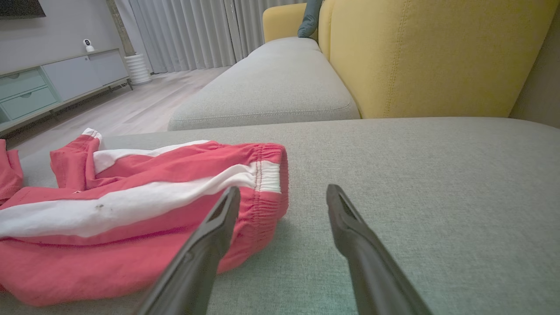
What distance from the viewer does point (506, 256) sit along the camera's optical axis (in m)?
0.149

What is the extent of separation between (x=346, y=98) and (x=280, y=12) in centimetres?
232.5

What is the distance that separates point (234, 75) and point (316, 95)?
0.453 m

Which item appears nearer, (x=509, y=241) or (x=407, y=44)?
(x=509, y=241)

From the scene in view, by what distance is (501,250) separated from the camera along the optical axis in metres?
0.153

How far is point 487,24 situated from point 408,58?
138 mm

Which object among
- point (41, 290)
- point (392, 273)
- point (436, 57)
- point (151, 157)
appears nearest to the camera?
point (392, 273)

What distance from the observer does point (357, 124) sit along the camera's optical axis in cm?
36.5

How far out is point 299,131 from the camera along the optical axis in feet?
1.150

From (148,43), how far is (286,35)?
8.076ft

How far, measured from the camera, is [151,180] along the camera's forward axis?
16.5 centimetres

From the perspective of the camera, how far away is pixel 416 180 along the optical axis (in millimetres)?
221

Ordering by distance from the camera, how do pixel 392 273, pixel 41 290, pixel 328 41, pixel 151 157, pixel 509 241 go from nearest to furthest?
1. pixel 392 273
2. pixel 41 290
3. pixel 509 241
4. pixel 151 157
5. pixel 328 41

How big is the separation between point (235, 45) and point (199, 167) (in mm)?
3866

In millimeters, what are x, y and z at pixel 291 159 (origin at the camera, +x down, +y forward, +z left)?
(-20, 272, -14)

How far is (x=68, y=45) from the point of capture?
2205 millimetres

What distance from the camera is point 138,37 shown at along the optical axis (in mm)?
3205

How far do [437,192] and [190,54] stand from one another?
13.599ft

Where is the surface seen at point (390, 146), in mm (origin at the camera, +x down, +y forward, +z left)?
(-37, 282, -144)

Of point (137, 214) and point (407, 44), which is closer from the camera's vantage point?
point (137, 214)

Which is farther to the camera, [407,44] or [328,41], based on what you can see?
[328,41]

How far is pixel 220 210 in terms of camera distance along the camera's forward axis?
3.67 inches

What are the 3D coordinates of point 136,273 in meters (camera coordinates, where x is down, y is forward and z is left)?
(0.064, 0.138, 0.094)
